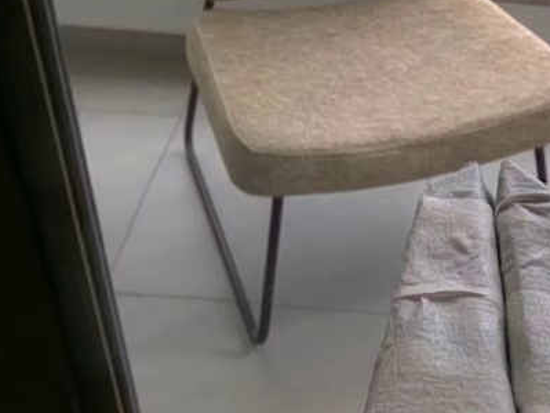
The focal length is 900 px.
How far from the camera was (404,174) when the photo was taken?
1411mm

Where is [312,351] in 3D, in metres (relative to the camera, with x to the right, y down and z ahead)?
(0.070, 0.255, 1.567)

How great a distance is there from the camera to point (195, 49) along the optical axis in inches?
64.43

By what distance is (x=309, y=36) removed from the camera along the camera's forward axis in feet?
5.422

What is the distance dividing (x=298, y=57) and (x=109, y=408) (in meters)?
0.926

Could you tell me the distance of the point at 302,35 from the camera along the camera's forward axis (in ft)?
5.417

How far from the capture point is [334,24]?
1.694m

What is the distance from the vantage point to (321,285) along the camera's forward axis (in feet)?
5.571

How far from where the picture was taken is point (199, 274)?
173.5 cm

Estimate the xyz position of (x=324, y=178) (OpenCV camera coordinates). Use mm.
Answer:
(80, -38, 1379)

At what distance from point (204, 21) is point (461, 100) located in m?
0.508

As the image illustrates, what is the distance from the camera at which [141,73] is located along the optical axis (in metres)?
2.274

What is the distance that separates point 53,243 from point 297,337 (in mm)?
984

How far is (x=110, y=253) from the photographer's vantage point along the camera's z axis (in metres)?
1.793

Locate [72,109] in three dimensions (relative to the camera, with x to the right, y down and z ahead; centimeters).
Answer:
(-12.9, -6.1, 62.2)
